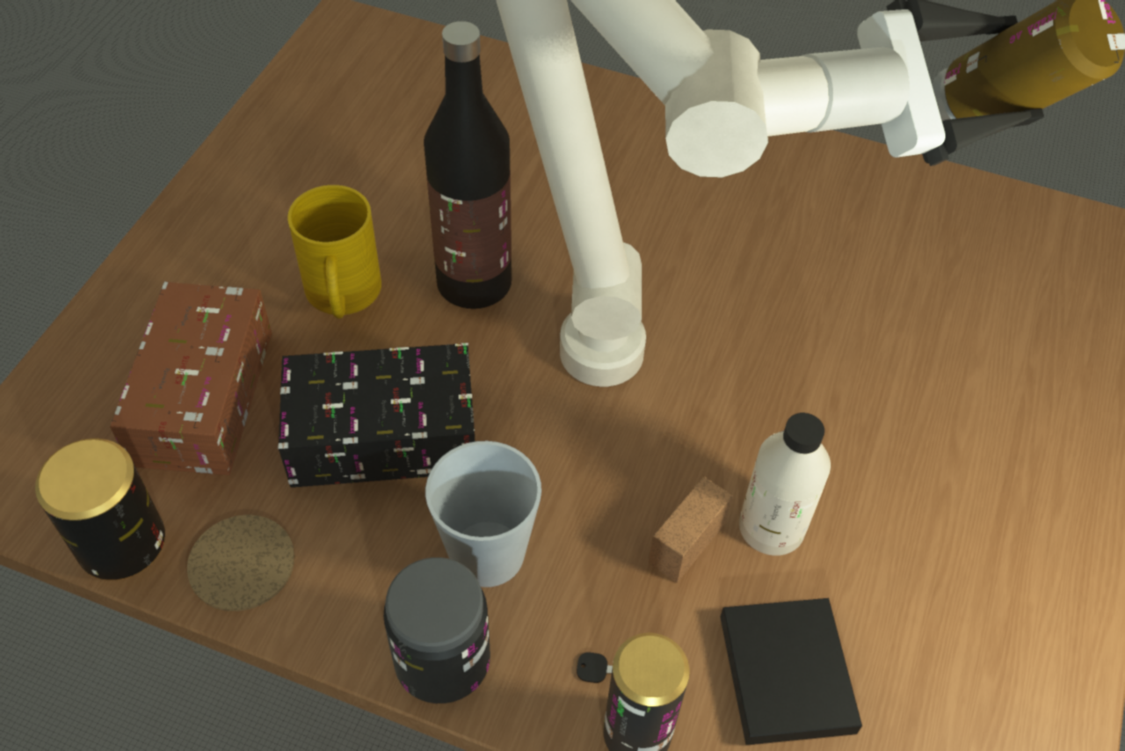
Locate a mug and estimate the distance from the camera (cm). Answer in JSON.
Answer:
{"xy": [339, 260], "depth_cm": 109.8}

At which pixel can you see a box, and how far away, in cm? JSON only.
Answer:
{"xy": [373, 413], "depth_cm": 101.3}

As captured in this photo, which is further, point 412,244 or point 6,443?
point 412,244

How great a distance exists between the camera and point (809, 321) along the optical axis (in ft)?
3.839

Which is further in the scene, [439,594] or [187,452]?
[187,452]

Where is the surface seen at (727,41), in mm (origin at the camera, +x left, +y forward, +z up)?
(-101, 724, 204)

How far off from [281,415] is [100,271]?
12.47 inches

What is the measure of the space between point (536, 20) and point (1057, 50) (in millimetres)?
348

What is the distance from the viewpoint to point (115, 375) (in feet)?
3.644

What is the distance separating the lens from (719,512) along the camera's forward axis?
0.983 metres

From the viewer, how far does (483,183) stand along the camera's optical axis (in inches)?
40.77

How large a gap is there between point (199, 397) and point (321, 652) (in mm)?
244

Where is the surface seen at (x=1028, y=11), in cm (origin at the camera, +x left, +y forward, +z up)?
(-106.3, 269.6, 82.9)

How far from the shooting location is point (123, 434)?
1.008 m

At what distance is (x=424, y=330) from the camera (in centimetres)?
115.1

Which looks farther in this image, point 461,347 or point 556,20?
point 461,347

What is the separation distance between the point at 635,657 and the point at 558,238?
535mm

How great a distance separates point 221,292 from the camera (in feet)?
3.570

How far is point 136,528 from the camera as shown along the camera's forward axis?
0.948 meters
